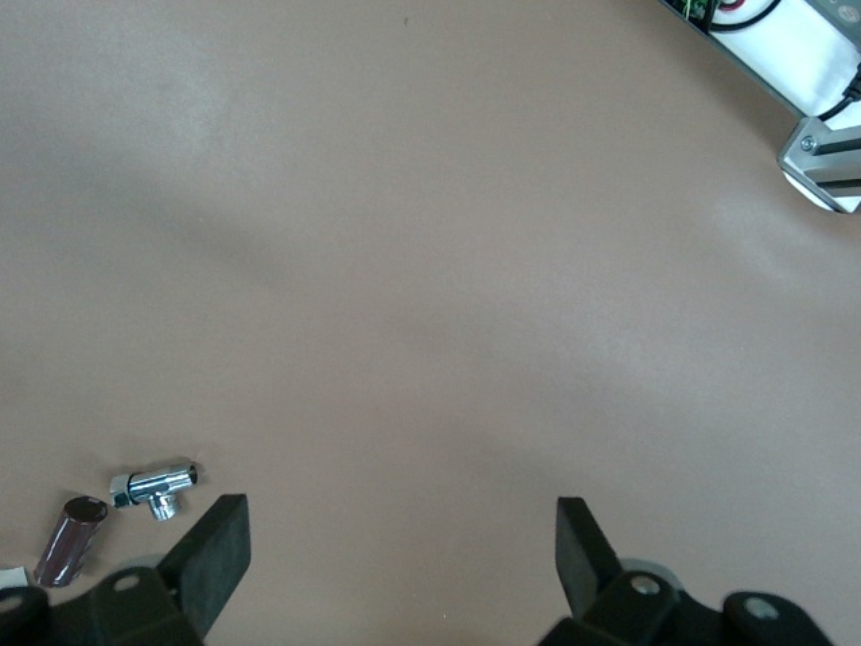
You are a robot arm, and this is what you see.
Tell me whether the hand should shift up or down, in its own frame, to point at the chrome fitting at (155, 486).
down
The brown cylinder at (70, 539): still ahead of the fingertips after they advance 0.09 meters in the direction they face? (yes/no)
yes
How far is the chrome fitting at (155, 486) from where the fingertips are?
0.305 meters
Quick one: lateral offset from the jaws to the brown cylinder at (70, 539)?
0.260 meters to the left
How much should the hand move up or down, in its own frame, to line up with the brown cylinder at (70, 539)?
0.112 meters down
